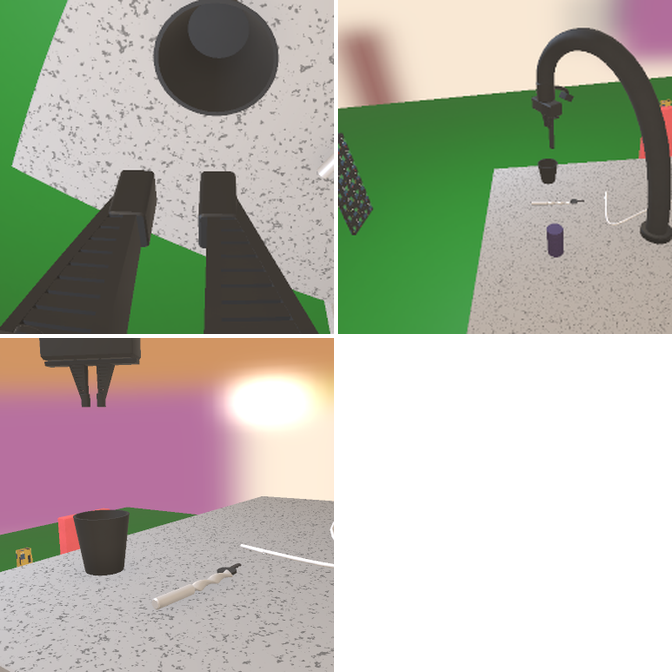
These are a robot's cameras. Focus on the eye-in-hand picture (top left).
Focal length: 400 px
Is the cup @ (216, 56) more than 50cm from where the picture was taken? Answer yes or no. no
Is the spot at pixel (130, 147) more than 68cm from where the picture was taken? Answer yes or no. no
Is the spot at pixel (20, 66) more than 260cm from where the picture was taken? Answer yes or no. no
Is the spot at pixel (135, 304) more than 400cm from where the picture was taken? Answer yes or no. no
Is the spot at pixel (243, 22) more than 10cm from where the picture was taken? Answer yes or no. yes
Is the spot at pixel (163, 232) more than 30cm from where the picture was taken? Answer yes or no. yes
